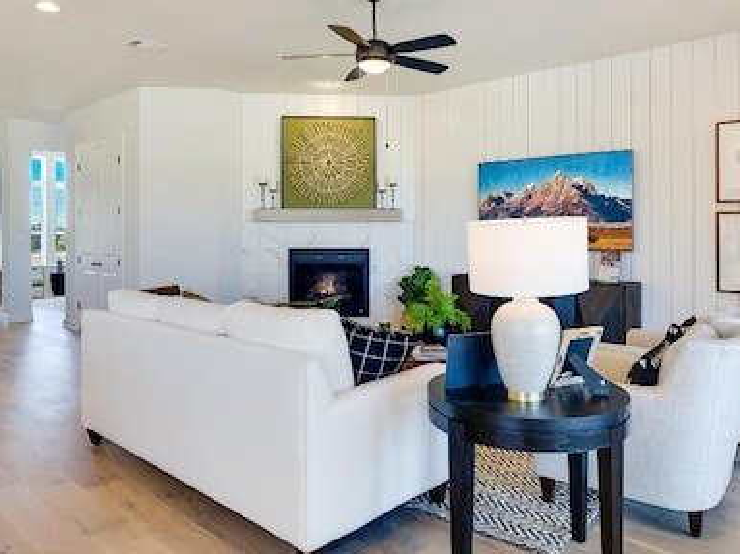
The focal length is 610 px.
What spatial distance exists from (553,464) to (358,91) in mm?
4703

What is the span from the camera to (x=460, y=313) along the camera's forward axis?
4.90 m

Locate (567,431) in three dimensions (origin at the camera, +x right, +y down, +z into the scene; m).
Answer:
(0.58, 0.45, 1.79)

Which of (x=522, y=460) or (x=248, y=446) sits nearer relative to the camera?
(x=248, y=446)

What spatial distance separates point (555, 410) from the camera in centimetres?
188

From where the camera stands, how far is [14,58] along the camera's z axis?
5301mm

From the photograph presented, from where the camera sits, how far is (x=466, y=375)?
7.05 ft

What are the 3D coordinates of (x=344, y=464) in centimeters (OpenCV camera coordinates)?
(-8, 66, 222)

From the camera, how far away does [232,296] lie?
6614 millimetres

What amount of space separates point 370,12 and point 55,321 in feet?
21.3

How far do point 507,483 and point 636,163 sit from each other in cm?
320

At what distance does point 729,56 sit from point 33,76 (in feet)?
19.9

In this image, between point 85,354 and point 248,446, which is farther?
point 85,354

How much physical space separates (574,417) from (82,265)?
6.90m

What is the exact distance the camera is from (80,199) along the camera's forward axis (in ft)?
24.3

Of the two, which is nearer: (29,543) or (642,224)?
(29,543)

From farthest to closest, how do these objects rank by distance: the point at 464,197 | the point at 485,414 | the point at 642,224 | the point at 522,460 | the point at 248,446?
1. the point at 464,197
2. the point at 642,224
3. the point at 522,460
4. the point at 248,446
5. the point at 485,414

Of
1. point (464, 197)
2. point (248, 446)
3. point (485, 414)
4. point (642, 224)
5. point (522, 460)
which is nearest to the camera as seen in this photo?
point (485, 414)

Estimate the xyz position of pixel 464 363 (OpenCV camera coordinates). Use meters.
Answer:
(0.33, 0.30, 2.14)

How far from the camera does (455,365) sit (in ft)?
6.92

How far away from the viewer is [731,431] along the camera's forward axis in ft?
7.87

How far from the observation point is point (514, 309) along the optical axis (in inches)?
77.3

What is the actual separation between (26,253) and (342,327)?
737 cm
